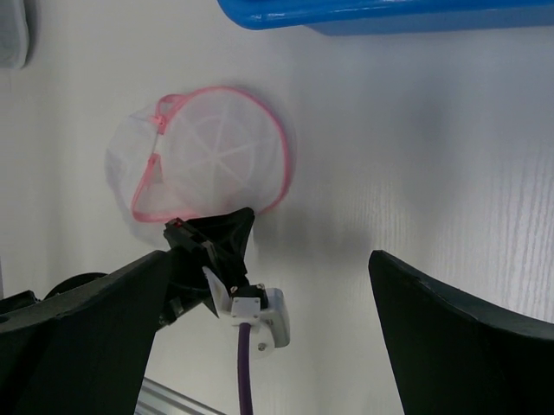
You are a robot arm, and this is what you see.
* **point (521, 28) depth (from camera):** 0.258 m
* **farthest of point (126, 121) and point (255, 24):** Point (126, 121)
* **point (188, 233) range from camera:** 0.308 m
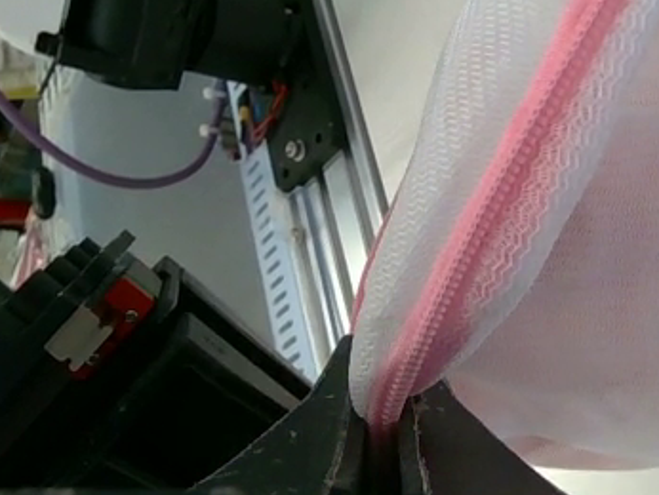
* **point (334, 396) depth (from camera):** 0.108 m
* **farthest of point (143, 101) and point (505, 398):** Point (143, 101)
* **point (414, 269) range from camera:** 0.101 m
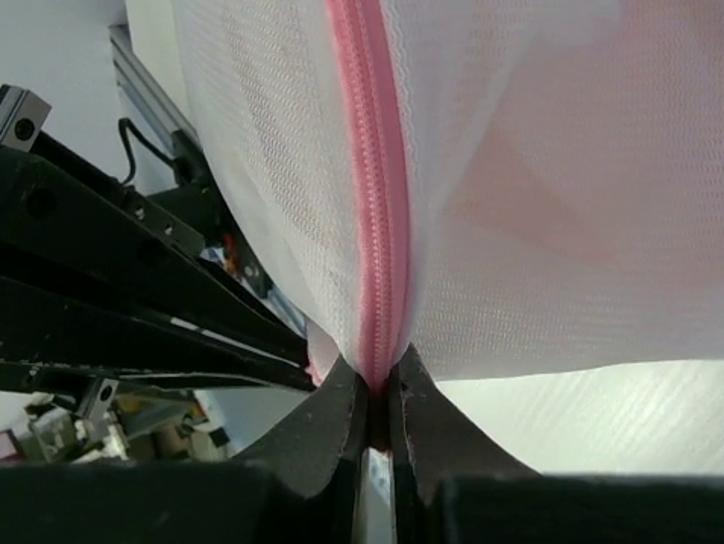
* **point (251, 365) depth (from camera):** 0.190 m
* **farthest of point (486, 406) and point (688, 170):** Point (486, 406)
* **point (9, 114) range from camera:** 0.163 m
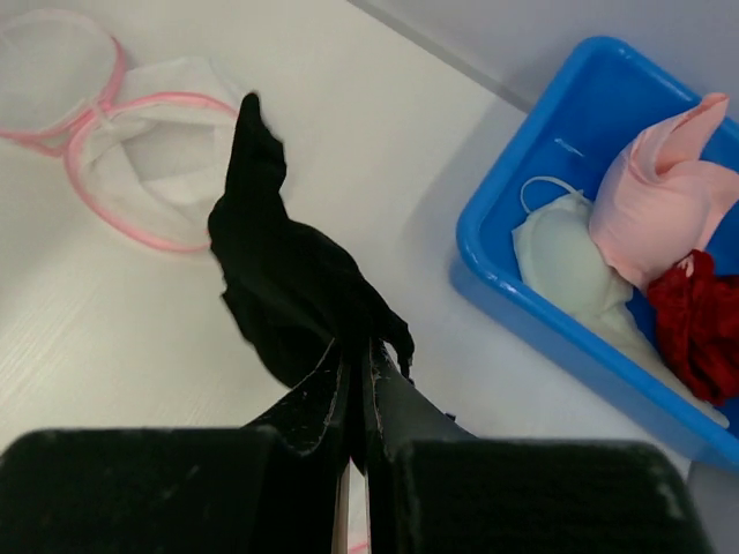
* **point (95, 22) depth (from camera):** 0.462 m
* **farthest of point (79, 466) and point (292, 105):** Point (292, 105)
* **point (529, 31) range from camera:** 0.495 m
